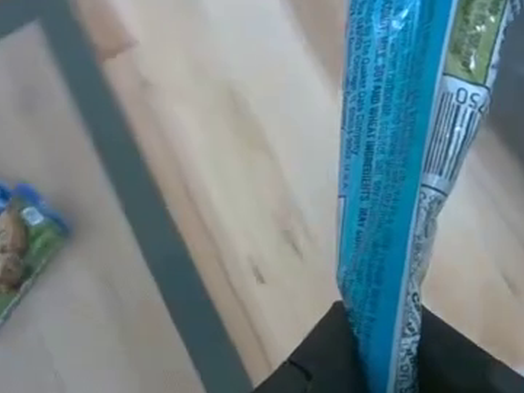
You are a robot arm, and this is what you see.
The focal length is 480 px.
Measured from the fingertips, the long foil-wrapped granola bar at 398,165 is 1.7 in away.
